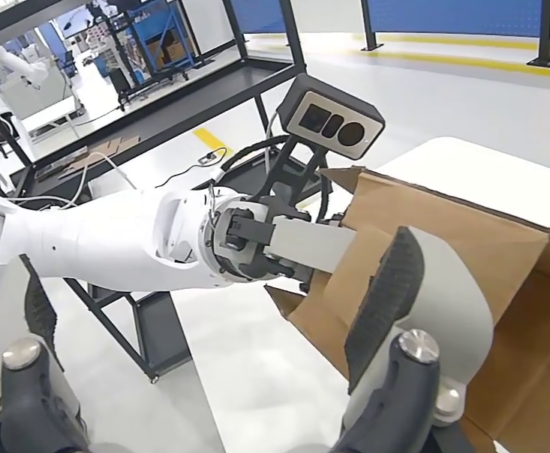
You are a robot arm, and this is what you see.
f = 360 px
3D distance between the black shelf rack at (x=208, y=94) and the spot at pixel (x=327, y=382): 72 centimeters
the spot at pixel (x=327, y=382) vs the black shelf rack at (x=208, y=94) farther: the black shelf rack at (x=208, y=94)
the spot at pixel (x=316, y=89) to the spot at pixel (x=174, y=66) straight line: 317 centimeters
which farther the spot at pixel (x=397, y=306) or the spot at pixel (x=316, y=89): the spot at pixel (x=316, y=89)
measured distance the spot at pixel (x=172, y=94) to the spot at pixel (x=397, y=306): 103 centimeters
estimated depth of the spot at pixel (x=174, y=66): 300 centimeters
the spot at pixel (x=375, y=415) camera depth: 7 centimeters
